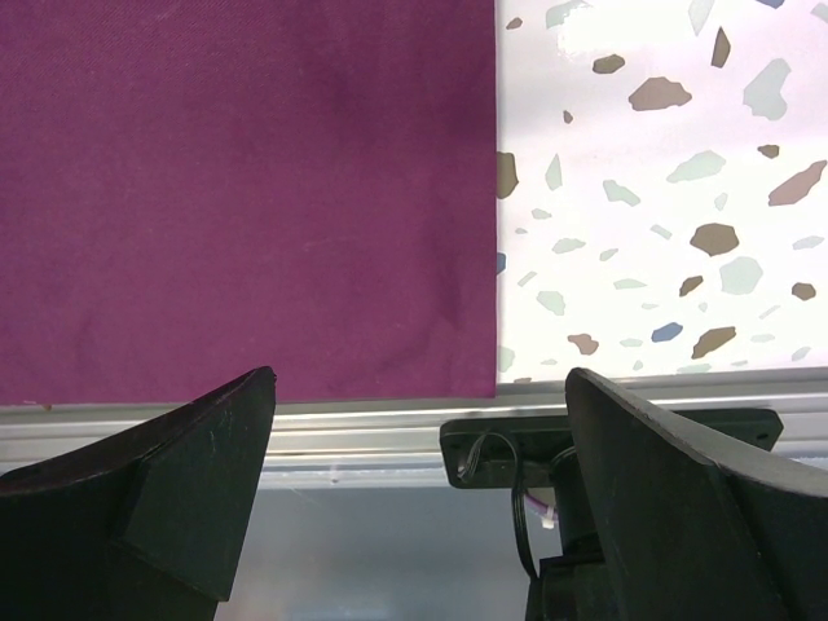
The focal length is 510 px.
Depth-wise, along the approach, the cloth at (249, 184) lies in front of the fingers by 10 cm.
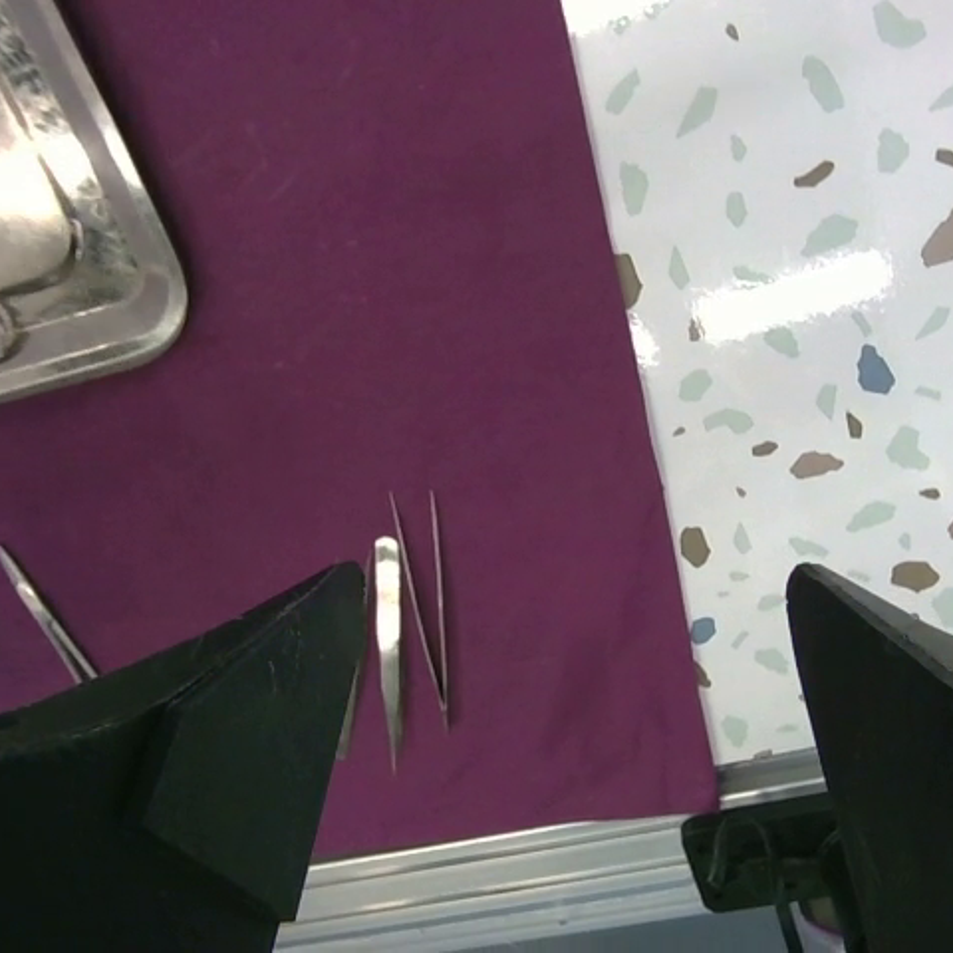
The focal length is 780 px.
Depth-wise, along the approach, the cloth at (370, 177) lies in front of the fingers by 18 cm.
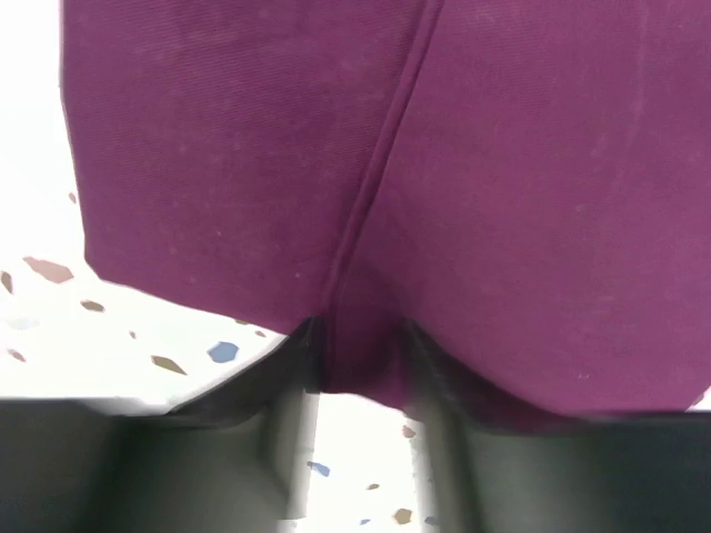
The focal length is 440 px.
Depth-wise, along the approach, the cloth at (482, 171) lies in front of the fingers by 3 cm.
